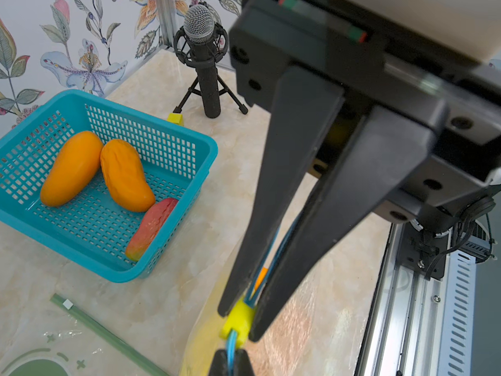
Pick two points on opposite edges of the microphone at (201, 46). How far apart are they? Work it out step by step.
Real size ~ 22.0 cm
Endpoints: (196, 4), (211, 117)
Size in the image = sqrt((211 - 196)**2 + (117 - 4)**2) = 114 px
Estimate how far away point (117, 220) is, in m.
0.505
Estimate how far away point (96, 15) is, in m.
0.643
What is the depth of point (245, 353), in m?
0.091
